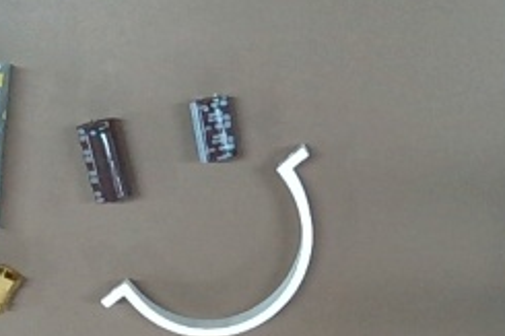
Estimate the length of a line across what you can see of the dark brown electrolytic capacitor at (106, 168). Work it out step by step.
Physical size ≈ 6.2 cm
Opposite edges: (96, 120), (113, 200)
Apparent size = √((113 - 96)² + (200 - 120)²) = 82 px
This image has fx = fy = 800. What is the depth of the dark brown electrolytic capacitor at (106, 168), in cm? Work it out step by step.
Distance from the camera = focal length · physical size / apparent size = 800 · 6.2 / 82 = 60.5 cm
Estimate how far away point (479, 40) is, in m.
0.595
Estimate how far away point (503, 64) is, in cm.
59.8
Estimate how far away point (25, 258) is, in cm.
64.8
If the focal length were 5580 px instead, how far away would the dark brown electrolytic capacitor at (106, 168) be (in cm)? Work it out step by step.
Distance from the camera = focal length · physical size / apparent size = 5580 · 6.2 / 82 = 421.9 cm
